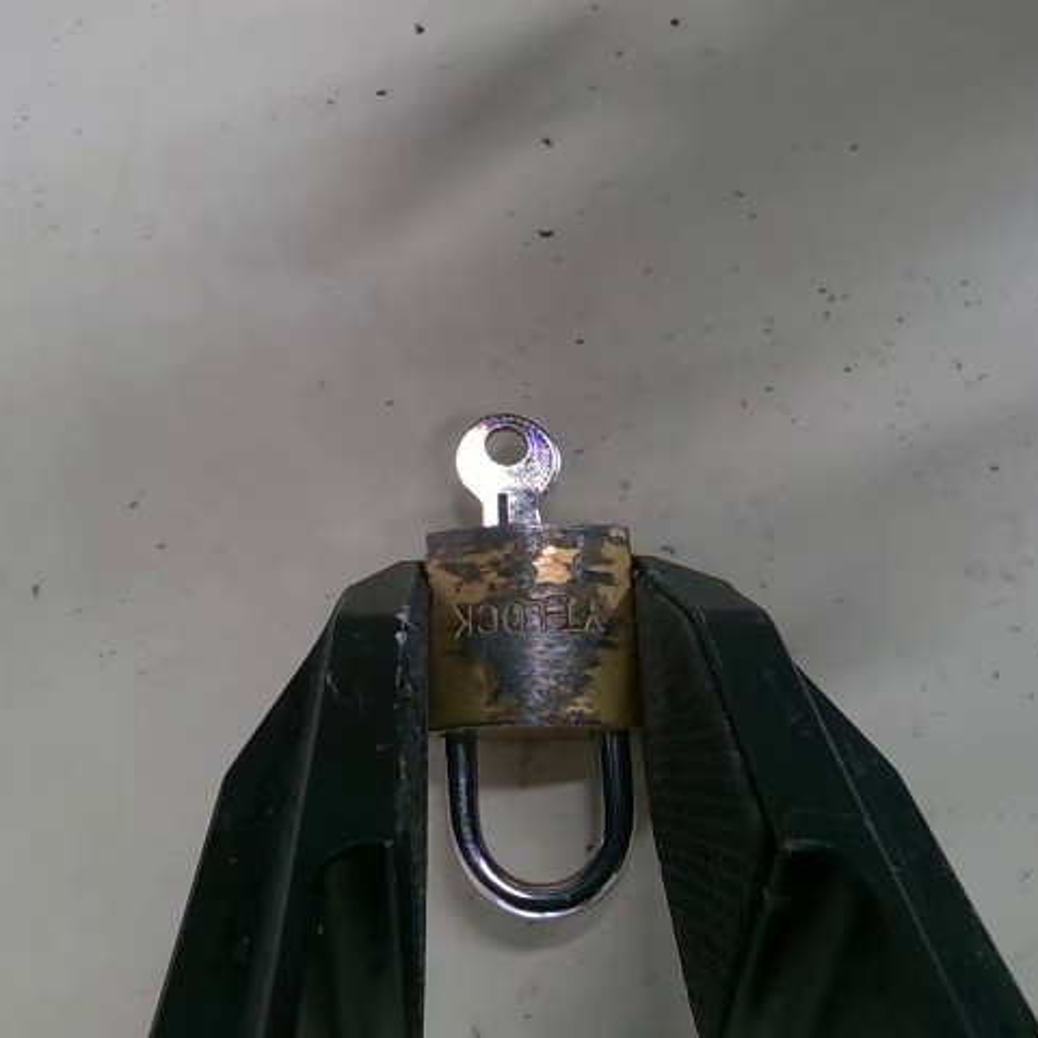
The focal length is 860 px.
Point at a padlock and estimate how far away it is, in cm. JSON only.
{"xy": [535, 654], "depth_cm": 9.0}
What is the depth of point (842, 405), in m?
0.108
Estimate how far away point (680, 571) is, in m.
0.091
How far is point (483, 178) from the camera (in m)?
0.121
